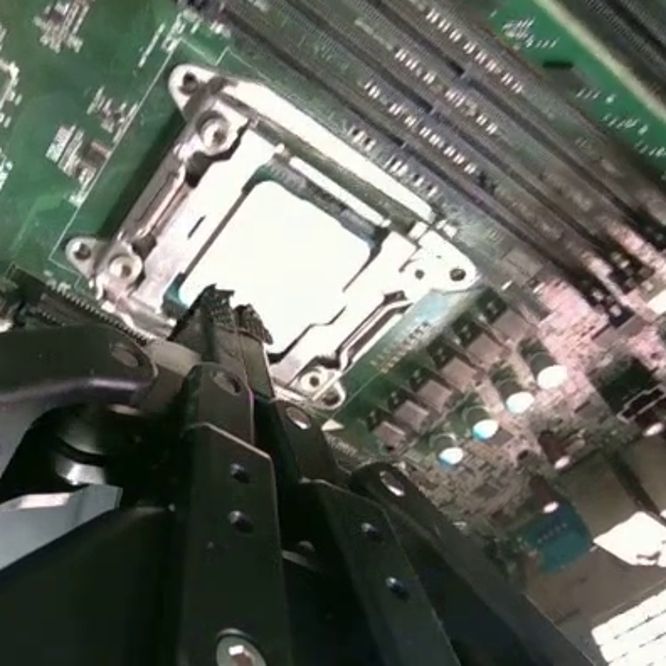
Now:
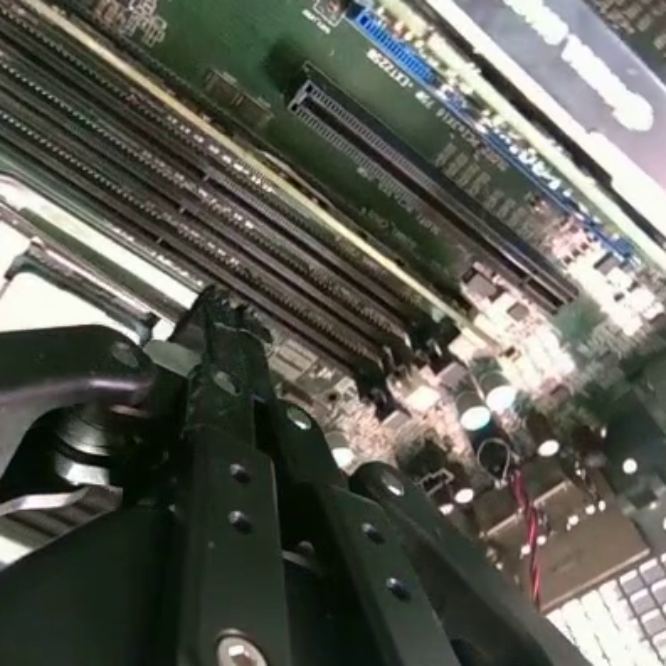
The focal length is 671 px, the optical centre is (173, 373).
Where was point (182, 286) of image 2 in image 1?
[414, 195]
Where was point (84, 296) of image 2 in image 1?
[321, 207]
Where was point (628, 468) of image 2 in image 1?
out of view
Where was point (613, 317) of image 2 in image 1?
out of view
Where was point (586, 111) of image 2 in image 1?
out of view
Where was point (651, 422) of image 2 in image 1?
out of view
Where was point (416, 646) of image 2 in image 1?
on the gripper
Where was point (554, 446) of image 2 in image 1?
out of view
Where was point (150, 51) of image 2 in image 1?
out of view
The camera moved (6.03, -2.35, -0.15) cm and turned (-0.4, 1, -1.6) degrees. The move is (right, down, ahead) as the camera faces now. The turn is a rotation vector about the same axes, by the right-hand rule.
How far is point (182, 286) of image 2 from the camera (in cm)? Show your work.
Same point in image 1: (414, 195)
Lens distortion: small
Corrected for the turn = (414, 195) rotated by (0.4, -1, 1.6) degrees = (406, 198)
Shift in x = 406 - 182 = 224 px
Pixels from centre = 406 - 173 = 233 px
Depth = (focal length * move right - pixels from centre * move ahead) / shift = (671 * 6.03 - 233 * (-0.15)) / 224 = (4046.13 - (-34.95)) / 224 = 4081.08 / 224 = 18.2 cm
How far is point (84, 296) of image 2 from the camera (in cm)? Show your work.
Same point in image 1: (321, 207)
Lens distortion: small
Corrected for the turn = (321, 207) rotated by (0.4, -1, 1.6) degrees = (314, 207)
Shift in x = 314 - 84 = 230 px
Pixels from centre = 314 - 173 = 141 px
Depth = (focal length * move right - pixels from centre * move ahead) / shift = (671 * 6.03 - 141 * (-0.15)) / 230 = (4046.13 - (-21.15)) / 230 = 4067.28 / 230 = 17.7 cm
